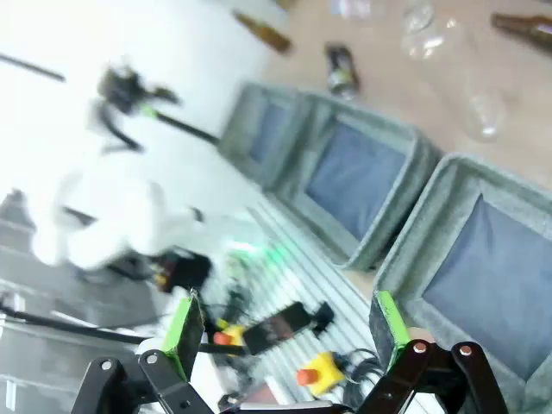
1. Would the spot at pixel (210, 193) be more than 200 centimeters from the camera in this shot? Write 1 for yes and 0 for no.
0
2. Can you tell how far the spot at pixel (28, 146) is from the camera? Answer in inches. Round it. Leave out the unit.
43
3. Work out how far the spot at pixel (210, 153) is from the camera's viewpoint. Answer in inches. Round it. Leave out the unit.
52
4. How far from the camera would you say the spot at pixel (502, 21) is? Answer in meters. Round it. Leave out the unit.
0.33
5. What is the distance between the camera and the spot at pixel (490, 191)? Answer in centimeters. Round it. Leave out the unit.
34
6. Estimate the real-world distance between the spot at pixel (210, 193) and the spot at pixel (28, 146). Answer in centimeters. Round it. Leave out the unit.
93
